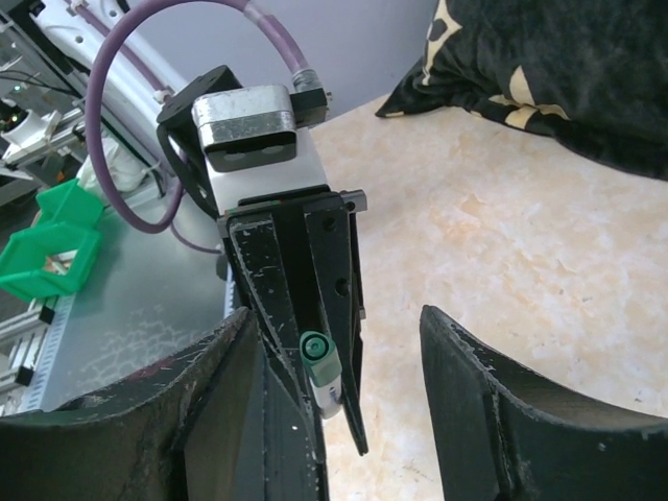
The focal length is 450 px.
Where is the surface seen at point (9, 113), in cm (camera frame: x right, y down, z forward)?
(-91.9, -39.0, 130.7)

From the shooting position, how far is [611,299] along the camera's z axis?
17.55 inches

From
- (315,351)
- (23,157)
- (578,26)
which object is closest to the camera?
(315,351)

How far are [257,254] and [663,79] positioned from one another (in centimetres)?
45.1

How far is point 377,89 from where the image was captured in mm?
861

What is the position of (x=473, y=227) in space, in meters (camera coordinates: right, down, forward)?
(0.178, -0.030, 0.569)

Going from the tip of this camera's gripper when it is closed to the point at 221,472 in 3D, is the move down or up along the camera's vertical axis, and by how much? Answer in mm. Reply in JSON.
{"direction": "down", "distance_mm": 29}

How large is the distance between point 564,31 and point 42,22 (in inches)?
19.96

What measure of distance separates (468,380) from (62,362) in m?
0.835

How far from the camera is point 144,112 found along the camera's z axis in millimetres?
371

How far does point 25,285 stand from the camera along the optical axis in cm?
83.7

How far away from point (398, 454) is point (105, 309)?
57.7 centimetres

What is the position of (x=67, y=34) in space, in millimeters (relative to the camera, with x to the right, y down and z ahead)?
(-215, -174, 371)

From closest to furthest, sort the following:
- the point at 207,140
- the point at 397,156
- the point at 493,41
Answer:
the point at 207,140 → the point at 493,41 → the point at 397,156

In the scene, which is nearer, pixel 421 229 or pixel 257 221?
pixel 257 221

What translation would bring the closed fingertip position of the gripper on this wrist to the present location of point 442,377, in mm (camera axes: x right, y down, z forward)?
(26, 11, -35)

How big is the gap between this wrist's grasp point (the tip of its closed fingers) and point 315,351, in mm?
15

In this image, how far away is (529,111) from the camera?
0.612 metres

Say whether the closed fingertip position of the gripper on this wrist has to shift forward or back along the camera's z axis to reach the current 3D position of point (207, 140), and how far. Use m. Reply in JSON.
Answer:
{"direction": "forward", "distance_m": 0.042}

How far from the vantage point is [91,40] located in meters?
0.370

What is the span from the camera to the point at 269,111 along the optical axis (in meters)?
0.194

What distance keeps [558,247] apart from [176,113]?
16.76 inches

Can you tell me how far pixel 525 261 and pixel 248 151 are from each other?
0.402 metres

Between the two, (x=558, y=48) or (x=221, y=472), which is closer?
(x=221, y=472)

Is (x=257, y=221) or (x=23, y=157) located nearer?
(x=257, y=221)

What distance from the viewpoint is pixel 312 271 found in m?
0.248

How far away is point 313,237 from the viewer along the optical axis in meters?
0.226
